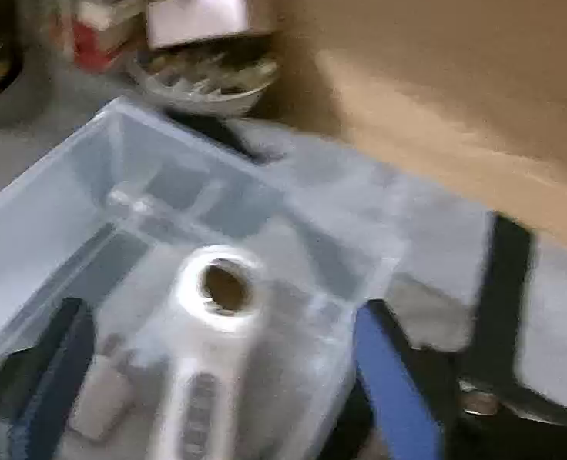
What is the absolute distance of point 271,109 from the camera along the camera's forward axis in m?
0.405

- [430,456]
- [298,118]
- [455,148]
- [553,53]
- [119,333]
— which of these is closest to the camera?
[430,456]

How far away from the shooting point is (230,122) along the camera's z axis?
1.084ft

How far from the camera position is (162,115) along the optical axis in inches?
12.19

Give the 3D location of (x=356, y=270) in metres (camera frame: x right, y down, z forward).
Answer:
(0.035, 0.020, 0.227)

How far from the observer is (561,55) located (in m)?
0.283

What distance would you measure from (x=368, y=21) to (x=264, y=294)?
226mm

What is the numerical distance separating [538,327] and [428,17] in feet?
0.753

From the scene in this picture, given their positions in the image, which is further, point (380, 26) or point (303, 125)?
point (303, 125)

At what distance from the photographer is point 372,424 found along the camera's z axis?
22.9 centimetres

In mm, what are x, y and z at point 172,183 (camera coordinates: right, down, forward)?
(-59, -25, 247)

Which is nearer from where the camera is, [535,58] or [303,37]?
[535,58]

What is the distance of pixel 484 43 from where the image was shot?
0.304 metres

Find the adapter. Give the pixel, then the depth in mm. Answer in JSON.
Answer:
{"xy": [104, 398], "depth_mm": 196}

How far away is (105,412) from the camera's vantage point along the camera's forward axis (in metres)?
0.194

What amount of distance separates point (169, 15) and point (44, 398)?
0.291m

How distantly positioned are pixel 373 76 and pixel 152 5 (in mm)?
176

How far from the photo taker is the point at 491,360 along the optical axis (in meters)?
0.267

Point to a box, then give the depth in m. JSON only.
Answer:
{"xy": [224, 451], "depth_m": 0.187}
